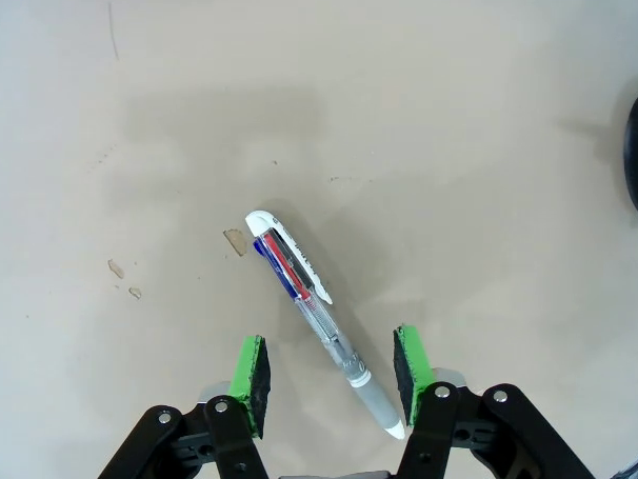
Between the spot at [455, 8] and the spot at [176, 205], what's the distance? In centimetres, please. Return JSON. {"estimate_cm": 14.4}
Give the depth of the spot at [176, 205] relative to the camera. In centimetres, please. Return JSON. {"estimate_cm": 15.0}
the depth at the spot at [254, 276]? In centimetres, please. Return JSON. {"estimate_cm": 16.0}
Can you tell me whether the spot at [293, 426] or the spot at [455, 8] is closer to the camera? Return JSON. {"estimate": "spot at [455, 8]"}
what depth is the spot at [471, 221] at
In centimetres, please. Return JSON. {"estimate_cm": 15.9}
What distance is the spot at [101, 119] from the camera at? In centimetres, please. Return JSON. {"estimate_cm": 13.7}
